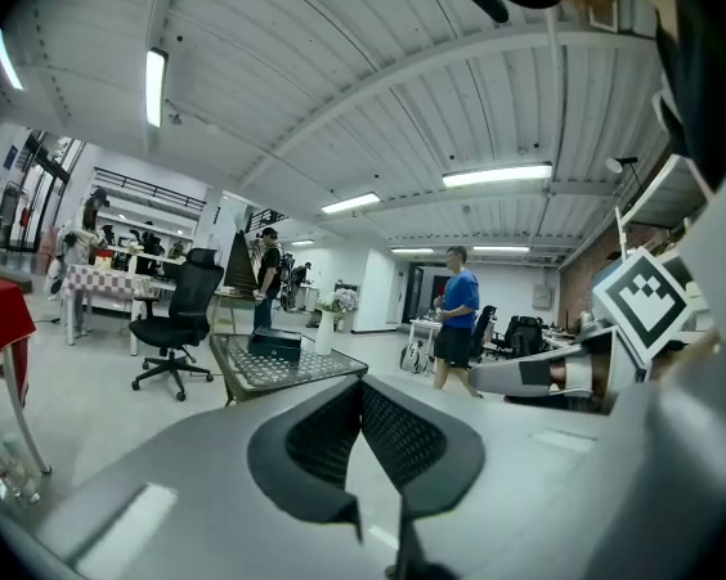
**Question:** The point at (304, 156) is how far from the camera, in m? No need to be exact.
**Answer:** 2.46

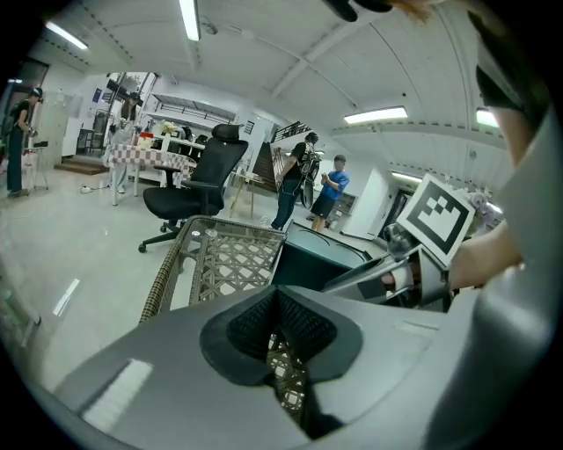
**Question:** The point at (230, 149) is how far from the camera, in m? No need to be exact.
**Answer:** 0.99

